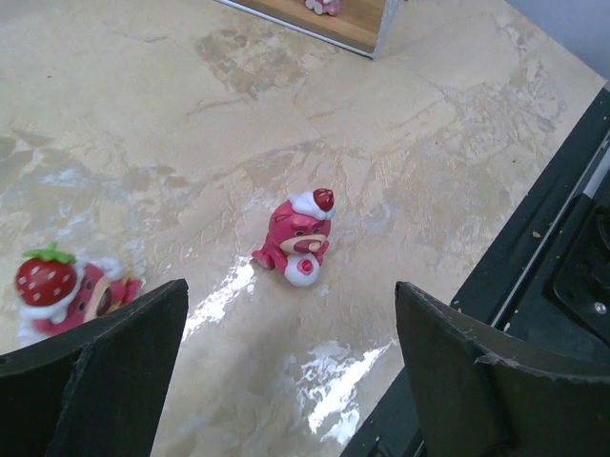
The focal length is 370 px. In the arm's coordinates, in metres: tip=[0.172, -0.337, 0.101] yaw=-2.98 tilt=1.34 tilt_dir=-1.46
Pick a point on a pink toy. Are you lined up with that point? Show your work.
Pink toy: pixel (296, 239)
Spot straight below the gripper: (265, 339)
Gap right in the picture ≈ 0.011 m
Gap up in the picture ≈ 0.046 m
Picture right, in the arm's axes = (cos(yaw), sin(yaw)) = (cos(-2.98), sin(-2.98)) = (-0.987, -0.161)
Picture up, in the arm's axes = (-sin(yaw), cos(yaw)) = (0.161, -0.987)
Move = gap right × picture right + gap up × picture up = 0.011 × (-0.987, -0.161) + 0.046 × (0.161, -0.987) = (-0.003, -0.047) m
Target = tip + move = (0.172, -0.337) + (-0.003, -0.047) = (0.169, -0.384) m
Distance to move = √((-0.003)² + (-0.047)²) = 0.047 m
Lined up (within 0.02 m)? 0.047 ≥ 0.02, so no
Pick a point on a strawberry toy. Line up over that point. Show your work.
Strawberry toy: pixel (56, 286)
Spot straight below the gripper: (265, 339)
Gap right in the picture ≈ -0.092 m
Gap up in the picture ≈ 0.003 m
Picture right, in the arm's axes = (cos(yaw), sin(yaw)) = (cos(-2.98), sin(-2.98)) = (-0.987, -0.161)
Picture up, in the arm's axes = (-sin(yaw), cos(yaw)) = (0.161, -0.987)
Move = gap right × picture right + gap up × picture up = -0.092 × (-0.987, -0.161) + 0.003 × (0.161, -0.987) = (0.091, 0.012) m
Target = tip + move = (0.172, -0.337) + (0.091, 0.012) = (0.263, -0.325) m
Distance to move = √(0.091² + 0.012²) = 0.092 m
Lined up already (within 0.02 m)? 0.092 ≥ 0.02, so no
